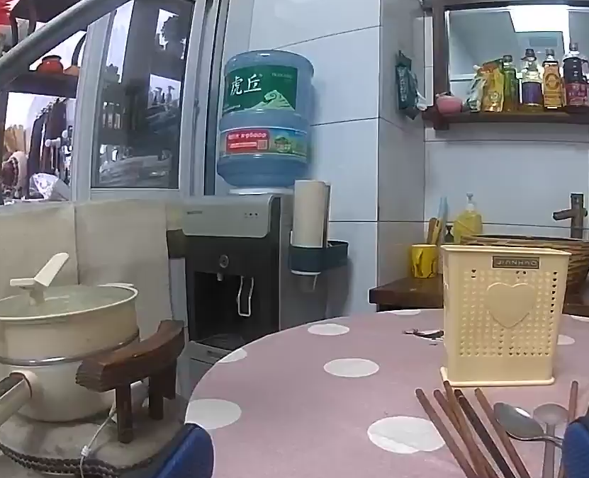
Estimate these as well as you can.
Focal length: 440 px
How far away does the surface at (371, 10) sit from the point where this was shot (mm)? 1202 millimeters
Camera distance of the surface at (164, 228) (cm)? 122.1 centimeters
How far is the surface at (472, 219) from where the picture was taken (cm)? 138.0 centimeters
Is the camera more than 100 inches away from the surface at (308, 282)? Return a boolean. False
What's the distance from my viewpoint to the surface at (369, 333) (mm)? 700 millimeters
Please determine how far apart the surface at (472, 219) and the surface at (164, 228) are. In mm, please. 985 millimeters
